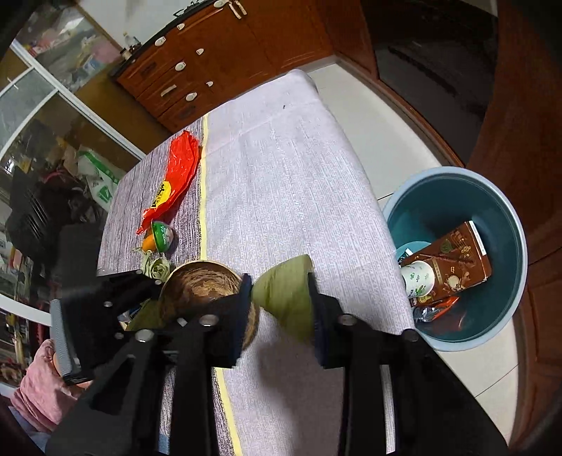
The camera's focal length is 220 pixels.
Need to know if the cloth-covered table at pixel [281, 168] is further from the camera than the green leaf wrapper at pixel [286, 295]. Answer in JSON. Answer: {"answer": true}
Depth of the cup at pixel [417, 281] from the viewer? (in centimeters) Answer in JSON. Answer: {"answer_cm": 29.1}
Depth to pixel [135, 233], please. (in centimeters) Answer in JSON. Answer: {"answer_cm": 34.9}
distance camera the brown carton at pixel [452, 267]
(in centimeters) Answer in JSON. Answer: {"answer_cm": 26.5}
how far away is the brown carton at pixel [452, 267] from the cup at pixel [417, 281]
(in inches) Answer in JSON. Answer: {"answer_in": 2.7}
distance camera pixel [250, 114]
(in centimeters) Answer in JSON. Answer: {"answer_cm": 33.3}
